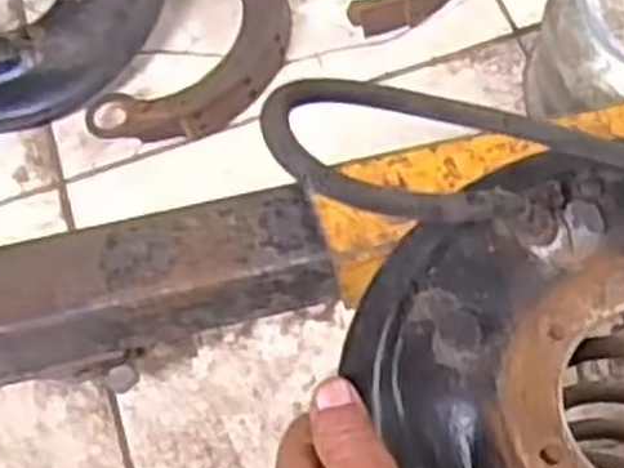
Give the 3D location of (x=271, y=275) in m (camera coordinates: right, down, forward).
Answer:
(-0.023, 0.024, 0.639)

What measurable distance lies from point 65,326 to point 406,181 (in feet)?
0.726

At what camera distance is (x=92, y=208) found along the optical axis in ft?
2.846

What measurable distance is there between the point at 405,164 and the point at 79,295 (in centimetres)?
20.9

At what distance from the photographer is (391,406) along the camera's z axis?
43.4 centimetres

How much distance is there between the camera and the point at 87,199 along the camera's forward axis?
0.869 metres

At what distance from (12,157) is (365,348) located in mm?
535

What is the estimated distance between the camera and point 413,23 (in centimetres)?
89.5

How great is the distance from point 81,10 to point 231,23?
0.124 meters

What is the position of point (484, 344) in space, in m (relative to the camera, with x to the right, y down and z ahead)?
(0.074, 0.048, 0.443)

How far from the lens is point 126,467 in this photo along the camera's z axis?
30.05 inches

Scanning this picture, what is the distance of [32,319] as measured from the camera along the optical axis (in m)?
0.644

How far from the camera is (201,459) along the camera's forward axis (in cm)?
75.5

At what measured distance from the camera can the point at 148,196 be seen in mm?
866

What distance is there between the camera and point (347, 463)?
0.384 metres

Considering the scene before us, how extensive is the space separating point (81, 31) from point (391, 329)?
536 mm

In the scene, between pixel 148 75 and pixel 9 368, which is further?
pixel 148 75

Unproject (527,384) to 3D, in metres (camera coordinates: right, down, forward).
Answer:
(0.090, 0.063, 0.431)

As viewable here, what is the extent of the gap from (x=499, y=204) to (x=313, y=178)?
0.271ft
